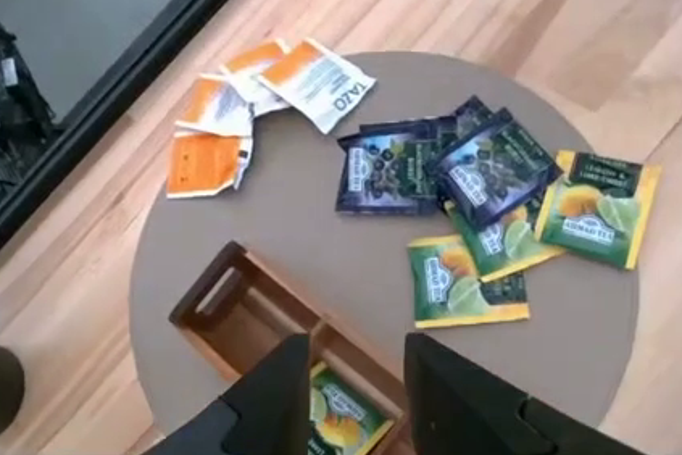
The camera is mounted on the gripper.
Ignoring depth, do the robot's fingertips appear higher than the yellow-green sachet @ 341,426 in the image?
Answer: yes
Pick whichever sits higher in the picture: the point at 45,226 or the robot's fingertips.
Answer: the point at 45,226
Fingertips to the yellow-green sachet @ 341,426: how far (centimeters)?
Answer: about 23 cm
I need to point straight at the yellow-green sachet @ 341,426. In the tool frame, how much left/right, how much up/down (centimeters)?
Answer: right: 1 cm, down: 15 cm
